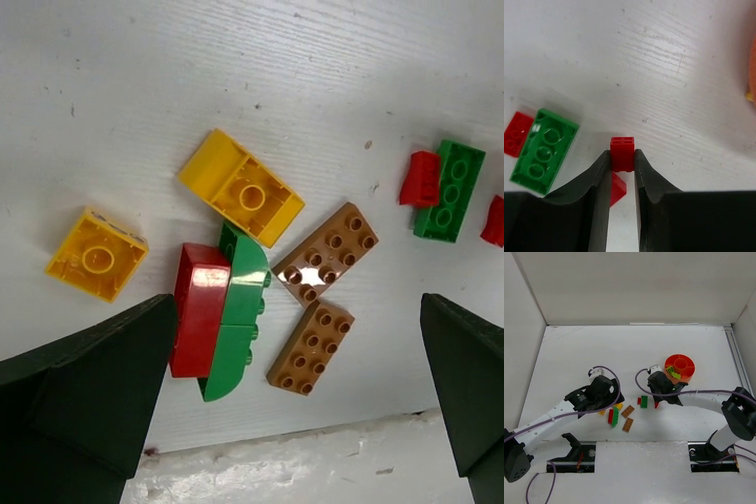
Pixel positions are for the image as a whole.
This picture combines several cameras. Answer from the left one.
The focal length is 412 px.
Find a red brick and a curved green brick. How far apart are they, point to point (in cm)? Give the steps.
Red brick: pixel (198, 309), depth: about 20.2 cm
Curved green brick: pixel (244, 316), depth: about 21.4 cm
Gap in the image plane: about 2.1 cm
Depth gap = 21.4 - 20.2 = 1.2 cm
Total distance = sqrt(gap in the image plane^2 + depth gap^2) = sqrt(2.1^2 + 1.2^2) = 2.4 cm
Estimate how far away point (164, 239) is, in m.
0.215
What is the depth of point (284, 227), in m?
0.224
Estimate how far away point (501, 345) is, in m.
0.093
